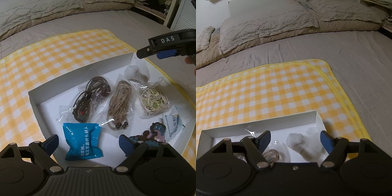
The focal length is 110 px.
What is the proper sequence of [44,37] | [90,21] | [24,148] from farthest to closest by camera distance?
[90,21] → [44,37] → [24,148]

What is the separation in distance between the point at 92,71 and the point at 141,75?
127 millimetres

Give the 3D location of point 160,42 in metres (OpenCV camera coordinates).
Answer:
(0.094, -0.084, 0.133)

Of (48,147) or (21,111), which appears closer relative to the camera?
(48,147)

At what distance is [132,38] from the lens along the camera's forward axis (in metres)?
0.494

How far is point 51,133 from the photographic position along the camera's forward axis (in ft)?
0.613

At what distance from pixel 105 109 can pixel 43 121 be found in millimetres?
129

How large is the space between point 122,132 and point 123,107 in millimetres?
53

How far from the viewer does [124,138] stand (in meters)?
0.120

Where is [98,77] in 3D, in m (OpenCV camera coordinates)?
(0.002, -0.047, 0.255)

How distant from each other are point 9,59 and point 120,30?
54.5 cm

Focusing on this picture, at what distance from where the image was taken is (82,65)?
1.017 ft

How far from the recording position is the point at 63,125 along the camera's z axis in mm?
170

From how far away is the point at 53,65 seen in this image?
0.296m

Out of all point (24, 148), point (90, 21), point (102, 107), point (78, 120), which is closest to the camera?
point (24, 148)

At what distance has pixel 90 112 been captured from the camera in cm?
21.3

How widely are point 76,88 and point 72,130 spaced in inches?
4.44

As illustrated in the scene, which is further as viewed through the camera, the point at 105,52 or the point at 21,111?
the point at 105,52

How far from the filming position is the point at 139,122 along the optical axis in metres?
0.229

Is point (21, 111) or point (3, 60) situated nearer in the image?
point (21, 111)

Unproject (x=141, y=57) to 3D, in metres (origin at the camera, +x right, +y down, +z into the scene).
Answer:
(0.080, -0.074, 0.185)

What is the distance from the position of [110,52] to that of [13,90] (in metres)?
0.328

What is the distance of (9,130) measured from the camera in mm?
174
